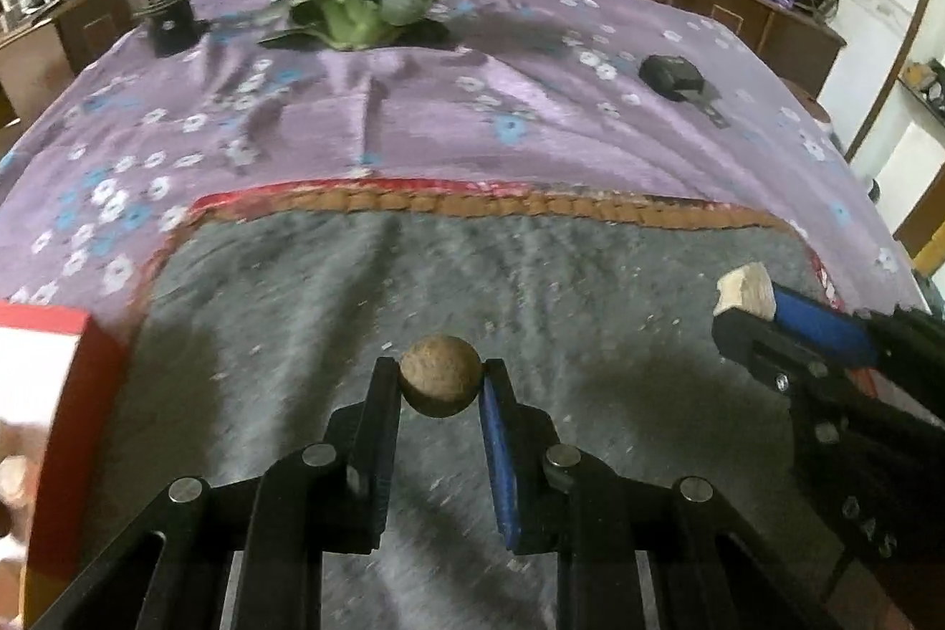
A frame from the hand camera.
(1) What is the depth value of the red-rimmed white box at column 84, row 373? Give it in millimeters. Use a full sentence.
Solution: The camera is separated from the red-rimmed white box at column 84, row 373 by 137 millimeters.
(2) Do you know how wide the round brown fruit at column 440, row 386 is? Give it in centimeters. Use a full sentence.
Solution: The physical width of the round brown fruit at column 440, row 386 comes out to 2.1 centimeters.
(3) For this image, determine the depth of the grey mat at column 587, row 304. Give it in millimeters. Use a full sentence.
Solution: The range from the camera to the grey mat at column 587, row 304 is 193 millimeters.
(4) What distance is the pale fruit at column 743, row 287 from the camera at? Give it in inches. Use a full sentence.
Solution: Relative to the camera, the pale fruit at column 743, row 287 sits at a depth of 5.2 inches.
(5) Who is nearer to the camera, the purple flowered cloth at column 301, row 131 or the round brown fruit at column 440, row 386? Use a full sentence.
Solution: Of the purple flowered cloth at column 301, row 131 and the round brown fruit at column 440, row 386, the shallower in depth is the round brown fruit.
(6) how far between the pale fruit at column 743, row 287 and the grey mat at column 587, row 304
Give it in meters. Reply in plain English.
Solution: Straight-line distance, the pale fruit at column 743, row 287 to the grey mat at column 587, row 304: 0.074 meters.
